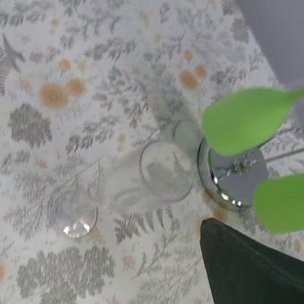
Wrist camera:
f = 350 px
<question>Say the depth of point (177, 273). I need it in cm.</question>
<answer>50.8</answer>
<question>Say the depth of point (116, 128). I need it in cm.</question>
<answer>52.9</answer>
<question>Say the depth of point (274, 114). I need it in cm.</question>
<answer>45.8</answer>
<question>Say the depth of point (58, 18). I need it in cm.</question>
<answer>53.4</answer>
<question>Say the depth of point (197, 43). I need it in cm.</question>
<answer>69.2</answer>
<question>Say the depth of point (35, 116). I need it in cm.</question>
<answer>46.1</answer>
